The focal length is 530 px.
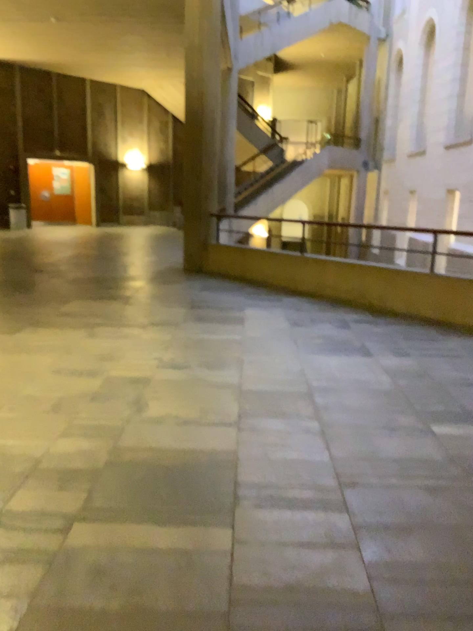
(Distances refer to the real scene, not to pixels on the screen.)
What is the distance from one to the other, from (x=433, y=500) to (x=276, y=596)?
902mm

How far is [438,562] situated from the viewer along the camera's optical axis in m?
1.83

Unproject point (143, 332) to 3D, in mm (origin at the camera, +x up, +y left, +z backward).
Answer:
(-209, 802, -4582)

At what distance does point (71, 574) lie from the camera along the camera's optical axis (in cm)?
170

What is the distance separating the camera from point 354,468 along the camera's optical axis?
2434 mm

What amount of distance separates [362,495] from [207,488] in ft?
2.13

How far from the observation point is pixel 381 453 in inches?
102

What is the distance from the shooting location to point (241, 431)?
9.10ft

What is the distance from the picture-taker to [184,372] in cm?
364

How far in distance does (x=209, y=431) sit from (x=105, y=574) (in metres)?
1.11

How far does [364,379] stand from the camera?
3.65 m

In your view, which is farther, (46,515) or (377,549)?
(46,515)

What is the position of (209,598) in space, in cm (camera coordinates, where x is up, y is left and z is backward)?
(-89, 8, -162)

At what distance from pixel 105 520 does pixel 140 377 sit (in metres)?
1.57

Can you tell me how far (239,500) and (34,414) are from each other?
1386 mm

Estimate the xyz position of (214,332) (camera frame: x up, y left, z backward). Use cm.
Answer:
(-21, 19, -468)

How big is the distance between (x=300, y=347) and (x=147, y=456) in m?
2.13

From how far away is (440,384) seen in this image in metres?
3.62

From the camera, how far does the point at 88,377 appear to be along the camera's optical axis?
3.50 meters
